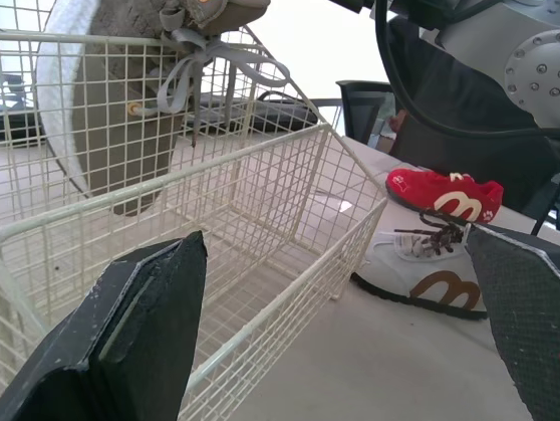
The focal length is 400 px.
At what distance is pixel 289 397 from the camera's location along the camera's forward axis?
0.257 meters

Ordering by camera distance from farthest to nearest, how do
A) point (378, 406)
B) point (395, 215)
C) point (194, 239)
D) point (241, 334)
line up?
point (395, 215) → point (378, 406) → point (241, 334) → point (194, 239)

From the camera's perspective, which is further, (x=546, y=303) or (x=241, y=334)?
(x=241, y=334)

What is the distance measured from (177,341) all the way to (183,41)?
0.661 ft

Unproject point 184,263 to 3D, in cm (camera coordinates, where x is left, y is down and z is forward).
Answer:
(1.9, 1.1, 8.2)

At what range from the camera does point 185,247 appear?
3.36 inches

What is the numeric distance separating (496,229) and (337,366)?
22.8cm

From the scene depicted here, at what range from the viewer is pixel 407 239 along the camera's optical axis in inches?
15.00

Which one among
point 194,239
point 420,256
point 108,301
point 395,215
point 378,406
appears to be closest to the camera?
point 108,301

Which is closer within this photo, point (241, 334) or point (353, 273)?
point (241, 334)

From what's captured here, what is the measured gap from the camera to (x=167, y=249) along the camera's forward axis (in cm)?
8.2

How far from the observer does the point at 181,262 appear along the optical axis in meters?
0.079

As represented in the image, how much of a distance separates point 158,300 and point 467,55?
10.09 inches

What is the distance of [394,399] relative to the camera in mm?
271

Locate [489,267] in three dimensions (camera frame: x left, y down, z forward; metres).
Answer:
(-0.048, 0.013, 0.088)

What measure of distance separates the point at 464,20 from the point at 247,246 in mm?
266

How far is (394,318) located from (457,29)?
0.779 feet

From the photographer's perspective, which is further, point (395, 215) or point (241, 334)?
point (395, 215)

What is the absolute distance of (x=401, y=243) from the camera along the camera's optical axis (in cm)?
38.1

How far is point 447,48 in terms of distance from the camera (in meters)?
0.253

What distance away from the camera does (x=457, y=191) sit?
1.808 feet

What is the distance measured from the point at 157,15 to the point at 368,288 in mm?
287

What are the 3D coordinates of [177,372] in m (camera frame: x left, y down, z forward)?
(0.020, 0.031, 0.077)
